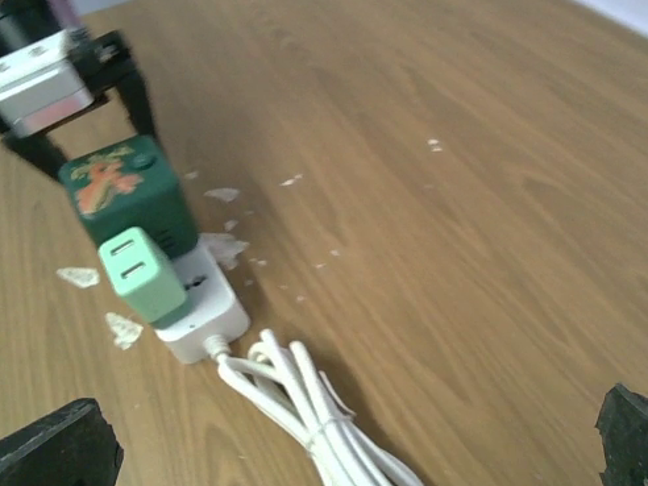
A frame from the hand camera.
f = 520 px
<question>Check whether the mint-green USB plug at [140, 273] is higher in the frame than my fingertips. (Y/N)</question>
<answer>Y</answer>
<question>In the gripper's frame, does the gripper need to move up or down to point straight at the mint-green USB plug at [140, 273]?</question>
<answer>down</answer>
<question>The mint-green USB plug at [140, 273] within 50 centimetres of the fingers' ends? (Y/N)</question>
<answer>Y</answer>
